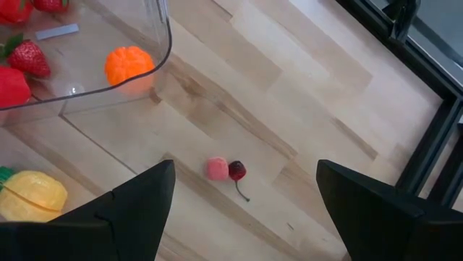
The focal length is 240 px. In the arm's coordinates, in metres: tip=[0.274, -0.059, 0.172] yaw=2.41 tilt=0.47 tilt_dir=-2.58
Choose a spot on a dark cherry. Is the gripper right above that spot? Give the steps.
Dark cherry: at (236, 172)
Spot straight below the gripper: (220, 160)
Error right in the picture ≈ 0.020 m
Error up in the picture ≈ -0.015 m
Picture right, in the arm's axes = (cos(yaw), sin(yaw)) = (cos(2.41), sin(2.41)) = (-0.744, 0.668)
Picture up, in the arm's axes = (-sin(yaw), cos(yaw)) = (-0.668, -0.744)
Move = error right · picture right + error up · picture up = 0.020 · (-0.744, 0.668) + (-0.015) · (-0.668, -0.744) = (-0.005, 0.025) m
New position = tip + move = (0.274, -0.059) + (-0.005, 0.025) = (0.269, -0.034) m
Distance to move = √((-0.005)² + 0.025²) = 0.025 m
Lined up (within 0.02 m)? 0.025 ≥ 0.02, so no
